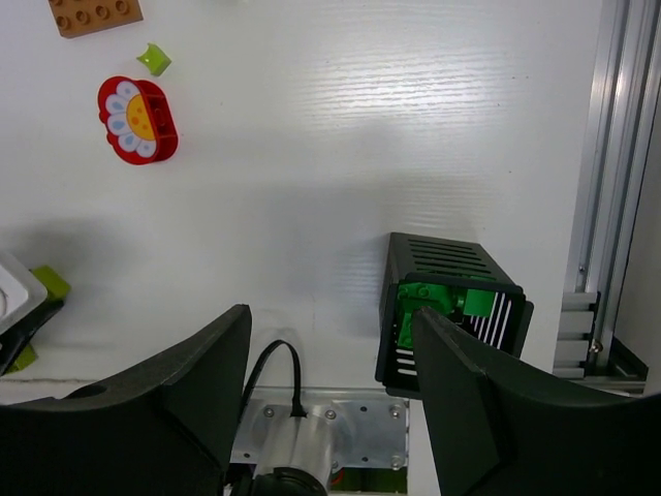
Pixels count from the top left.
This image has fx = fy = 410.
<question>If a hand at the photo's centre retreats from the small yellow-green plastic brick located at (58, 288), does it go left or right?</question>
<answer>right</answer>
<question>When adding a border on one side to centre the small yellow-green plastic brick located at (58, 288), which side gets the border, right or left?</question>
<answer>left</answer>
